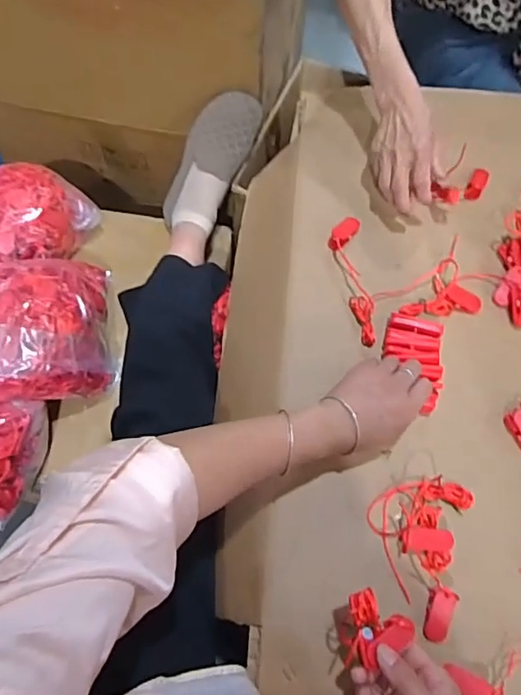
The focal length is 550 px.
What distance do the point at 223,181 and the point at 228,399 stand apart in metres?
0.359

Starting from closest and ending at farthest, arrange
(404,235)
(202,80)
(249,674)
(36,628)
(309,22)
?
(36,628) < (249,674) < (404,235) < (202,80) < (309,22)

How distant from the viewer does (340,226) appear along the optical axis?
681 mm

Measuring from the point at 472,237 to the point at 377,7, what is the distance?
11.59 inches

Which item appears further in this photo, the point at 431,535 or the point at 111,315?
the point at 111,315

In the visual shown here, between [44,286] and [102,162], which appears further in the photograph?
[102,162]

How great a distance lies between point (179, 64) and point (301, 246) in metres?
0.410

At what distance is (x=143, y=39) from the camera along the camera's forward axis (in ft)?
2.718

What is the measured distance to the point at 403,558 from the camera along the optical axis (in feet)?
1.824

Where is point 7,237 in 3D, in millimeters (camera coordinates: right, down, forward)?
(-356, -155, 775)

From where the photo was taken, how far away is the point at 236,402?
678mm

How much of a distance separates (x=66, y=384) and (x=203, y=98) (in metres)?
0.514

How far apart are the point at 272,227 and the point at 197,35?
0.357 metres

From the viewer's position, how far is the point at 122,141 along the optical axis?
0.989 m

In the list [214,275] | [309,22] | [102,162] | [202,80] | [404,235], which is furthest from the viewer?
[309,22]

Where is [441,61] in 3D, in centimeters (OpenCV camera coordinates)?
(28.1, -44.4, 85.3)

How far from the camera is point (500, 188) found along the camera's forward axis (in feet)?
2.406

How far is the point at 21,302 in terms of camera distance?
27.09 inches

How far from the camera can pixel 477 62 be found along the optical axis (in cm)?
84.5

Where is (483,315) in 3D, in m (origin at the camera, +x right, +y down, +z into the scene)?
(0.263, -0.037, 0.649)

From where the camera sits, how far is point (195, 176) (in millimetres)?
847

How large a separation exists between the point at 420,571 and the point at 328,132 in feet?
1.773
